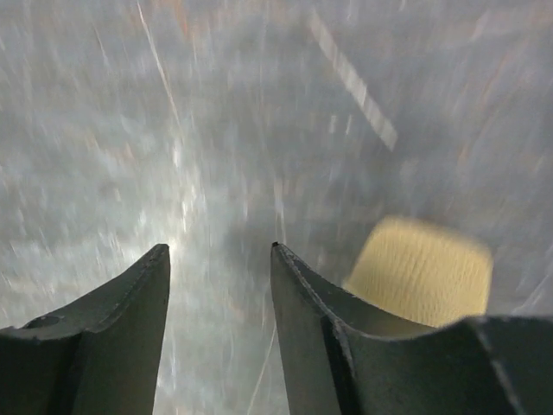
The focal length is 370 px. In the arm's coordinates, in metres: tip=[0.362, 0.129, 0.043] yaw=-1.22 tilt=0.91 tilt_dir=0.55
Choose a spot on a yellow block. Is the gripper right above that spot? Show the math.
Yellow block: pixel (422, 271)
Going straight down, the gripper lands at: (238, 243)
Gap right in the picture ≈ 0.076 m
Gap up in the picture ≈ -0.008 m
Picture right, in the arm's axes = (cos(yaw), sin(yaw)) = (cos(-1.22), sin(-1.22)) = (0.344, -0.939)
Picture up, in the arm's axes = (-sin(yaw), cos(yaw)) = (0.939, 0.344)
Move = gap right * picture right + gap up * picture up = 0.076 * (0.344, -0.939) + (-0.008) * (0.939, 0.344) = (0.019, -0.074) m
Target = tip + move = (0.362, 0.129) + (0.019, -0.074) = (0.381, 0.055) m
Distance to move = sqrt(0.019^2 + (-0.074)^2) = 0.076 m
Lined up (within 0.02 m)? 0.076 >= 0.02, so no
